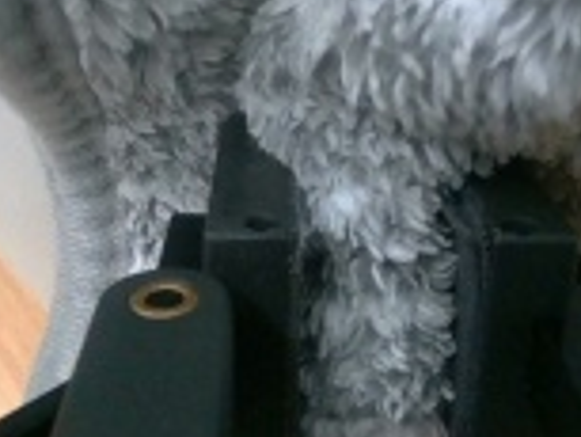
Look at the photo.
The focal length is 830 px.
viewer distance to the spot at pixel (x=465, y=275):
84 mm
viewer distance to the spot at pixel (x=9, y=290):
254 mm
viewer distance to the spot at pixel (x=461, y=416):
86 mm
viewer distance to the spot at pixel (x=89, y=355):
67 mm
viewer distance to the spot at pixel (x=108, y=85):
86 mm
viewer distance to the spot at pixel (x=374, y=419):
88 mm
